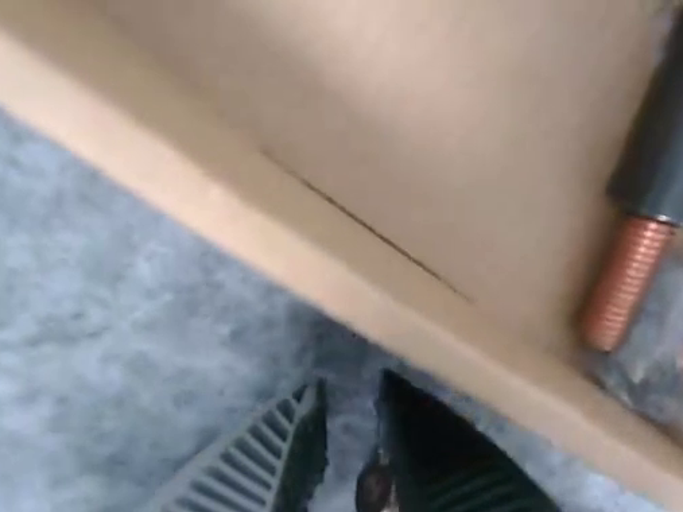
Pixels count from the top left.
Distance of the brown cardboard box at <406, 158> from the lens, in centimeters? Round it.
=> 11 centimeters
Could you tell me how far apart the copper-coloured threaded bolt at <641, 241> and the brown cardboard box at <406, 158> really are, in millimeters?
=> 45 millimeters
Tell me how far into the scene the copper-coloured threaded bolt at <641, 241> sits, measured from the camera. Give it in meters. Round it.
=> 0.11 meters
